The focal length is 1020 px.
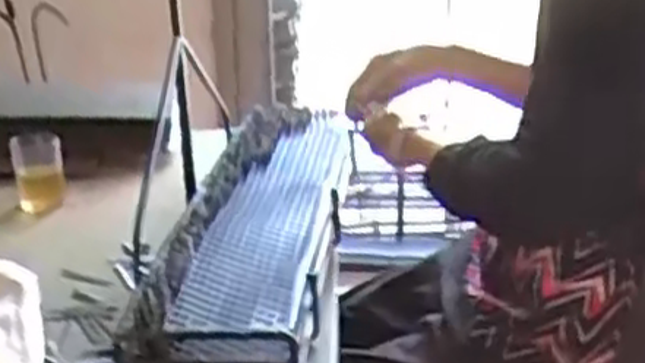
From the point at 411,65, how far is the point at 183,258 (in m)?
0.44

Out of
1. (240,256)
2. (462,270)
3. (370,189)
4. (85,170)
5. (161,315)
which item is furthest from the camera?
(370,189)

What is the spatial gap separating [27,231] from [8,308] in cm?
34.6

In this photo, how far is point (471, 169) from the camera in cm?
94.1

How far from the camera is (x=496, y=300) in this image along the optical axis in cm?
97.1

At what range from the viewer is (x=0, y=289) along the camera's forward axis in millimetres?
948

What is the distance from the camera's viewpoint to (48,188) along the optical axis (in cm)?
129.8

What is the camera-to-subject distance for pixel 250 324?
832 millimetres

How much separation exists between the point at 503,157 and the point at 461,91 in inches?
13.67

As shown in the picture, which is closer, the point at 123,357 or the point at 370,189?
the point at 123,357

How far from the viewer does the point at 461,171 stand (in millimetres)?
957

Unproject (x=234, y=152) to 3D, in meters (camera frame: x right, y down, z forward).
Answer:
(-0.103, -0.033, 1.193)

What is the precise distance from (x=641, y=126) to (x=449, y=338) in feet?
0.97

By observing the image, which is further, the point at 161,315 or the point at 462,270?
the point at 462,270

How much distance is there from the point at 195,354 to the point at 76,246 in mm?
373

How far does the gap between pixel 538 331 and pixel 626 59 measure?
11.83 inches

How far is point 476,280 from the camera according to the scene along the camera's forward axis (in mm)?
1076

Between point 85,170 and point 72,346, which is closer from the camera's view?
point 72,346

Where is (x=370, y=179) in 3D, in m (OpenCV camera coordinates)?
(0.129, -0.005, 2.721)

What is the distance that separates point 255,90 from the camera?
8.075 ft

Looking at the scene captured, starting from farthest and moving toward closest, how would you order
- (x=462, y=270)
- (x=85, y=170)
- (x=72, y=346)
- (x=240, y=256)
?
(x=85, y=170) → (x=462, y=270) → (x=240, y=256) → (x=72, y=346)

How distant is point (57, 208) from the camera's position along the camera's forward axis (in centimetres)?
126.1

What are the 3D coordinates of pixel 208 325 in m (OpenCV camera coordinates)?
(-0.093, 0.118, 0.827)
